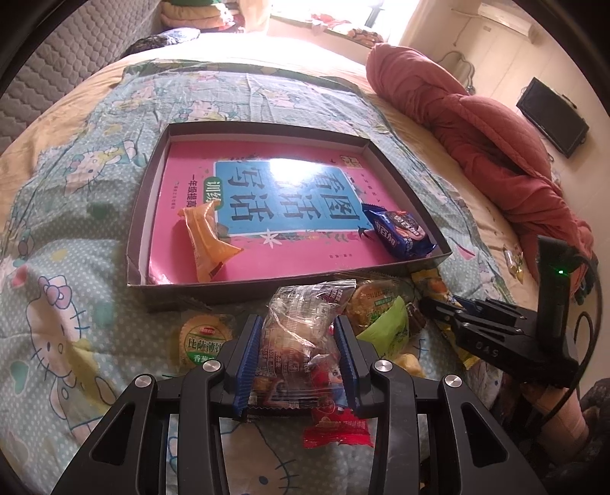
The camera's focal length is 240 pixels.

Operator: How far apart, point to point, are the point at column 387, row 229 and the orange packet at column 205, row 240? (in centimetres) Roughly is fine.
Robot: approximately 17 cm
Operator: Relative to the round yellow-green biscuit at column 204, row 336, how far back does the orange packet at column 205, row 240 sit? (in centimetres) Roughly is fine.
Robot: approximately 3 cm
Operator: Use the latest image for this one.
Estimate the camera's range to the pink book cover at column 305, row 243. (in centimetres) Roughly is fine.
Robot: approximately 21 cm
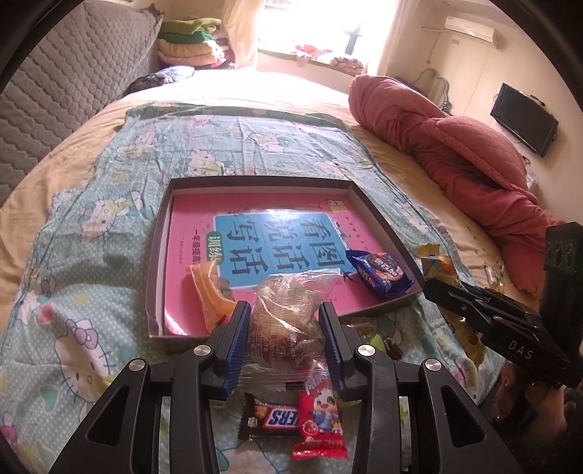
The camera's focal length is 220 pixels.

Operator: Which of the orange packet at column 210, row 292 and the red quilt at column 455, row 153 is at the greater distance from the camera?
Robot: the red quilt
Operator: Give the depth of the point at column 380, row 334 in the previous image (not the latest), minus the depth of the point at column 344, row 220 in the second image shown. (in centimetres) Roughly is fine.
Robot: -19 cm
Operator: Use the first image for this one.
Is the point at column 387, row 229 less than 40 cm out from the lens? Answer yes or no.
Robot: yes
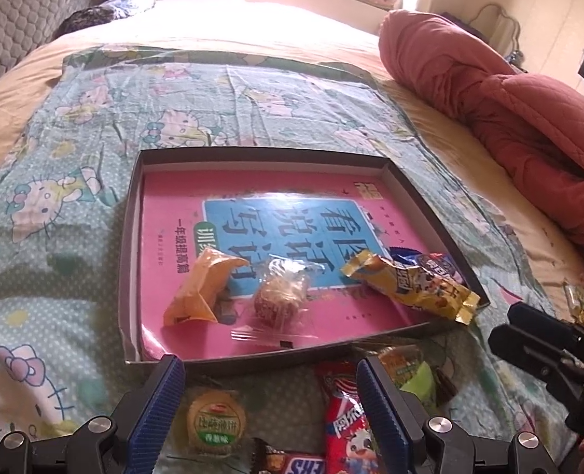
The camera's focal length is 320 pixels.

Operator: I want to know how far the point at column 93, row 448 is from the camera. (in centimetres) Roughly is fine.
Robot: approximately 5 cm
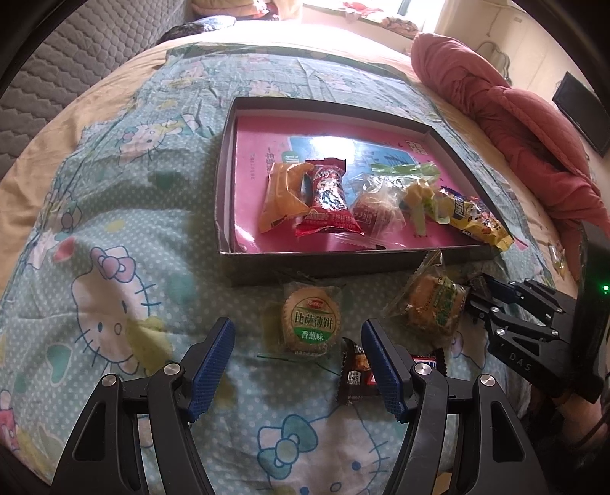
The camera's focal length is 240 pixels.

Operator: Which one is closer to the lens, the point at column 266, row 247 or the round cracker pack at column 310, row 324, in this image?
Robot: the round cracker pack at column 310, row 324
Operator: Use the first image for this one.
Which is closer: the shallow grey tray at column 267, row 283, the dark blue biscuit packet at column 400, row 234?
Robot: the shallow grey tray
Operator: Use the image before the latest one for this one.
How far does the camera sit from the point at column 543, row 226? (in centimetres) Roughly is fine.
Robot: approximately 51 cm
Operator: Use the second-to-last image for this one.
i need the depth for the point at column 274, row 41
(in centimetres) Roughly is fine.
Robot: approximately 79 cm
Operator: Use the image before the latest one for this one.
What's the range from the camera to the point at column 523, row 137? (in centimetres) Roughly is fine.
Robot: approximately 61 cm
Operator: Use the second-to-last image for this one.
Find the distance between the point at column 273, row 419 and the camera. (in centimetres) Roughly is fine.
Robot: approximately 18 cm
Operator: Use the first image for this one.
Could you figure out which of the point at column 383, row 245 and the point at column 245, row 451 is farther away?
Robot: the point at column 383, row 245
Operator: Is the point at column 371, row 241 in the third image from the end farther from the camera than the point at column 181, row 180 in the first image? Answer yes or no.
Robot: yes
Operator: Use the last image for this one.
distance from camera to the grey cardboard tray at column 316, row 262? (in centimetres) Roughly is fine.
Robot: approximately 14 cm
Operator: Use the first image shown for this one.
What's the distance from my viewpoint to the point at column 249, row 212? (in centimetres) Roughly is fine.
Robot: approximately 21 cm
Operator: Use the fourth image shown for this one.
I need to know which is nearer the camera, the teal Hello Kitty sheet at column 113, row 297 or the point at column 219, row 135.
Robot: the teal Hello Kitty sheet at column 113, row 297
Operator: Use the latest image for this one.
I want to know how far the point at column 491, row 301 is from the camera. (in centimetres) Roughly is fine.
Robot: approximately 15 cm
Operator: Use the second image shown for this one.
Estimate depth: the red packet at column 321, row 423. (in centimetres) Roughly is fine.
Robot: approximately 12 cm
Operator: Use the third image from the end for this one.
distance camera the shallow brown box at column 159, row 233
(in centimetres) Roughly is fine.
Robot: approximately 22 cm
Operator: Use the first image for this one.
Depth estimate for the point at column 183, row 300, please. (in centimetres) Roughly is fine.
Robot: approximately 14 cm
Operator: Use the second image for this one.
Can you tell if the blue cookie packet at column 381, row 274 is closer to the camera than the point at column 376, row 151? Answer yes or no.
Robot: yes
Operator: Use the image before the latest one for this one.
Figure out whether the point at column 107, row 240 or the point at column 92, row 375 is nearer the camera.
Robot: the point at column 92, row 375
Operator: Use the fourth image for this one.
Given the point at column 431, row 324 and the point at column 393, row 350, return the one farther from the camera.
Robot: the point at column 431, row 324
